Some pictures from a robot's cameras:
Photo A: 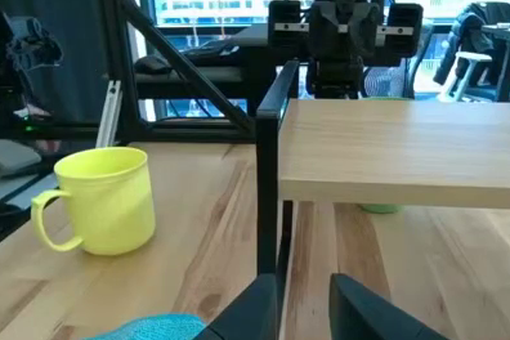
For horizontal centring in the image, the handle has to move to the right.
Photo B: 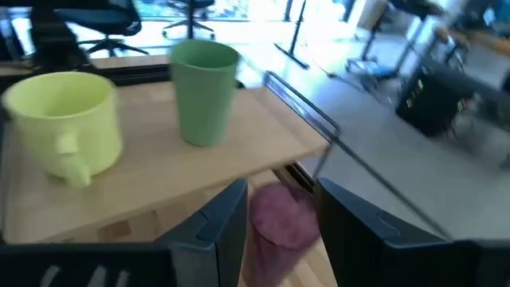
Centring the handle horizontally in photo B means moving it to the right.
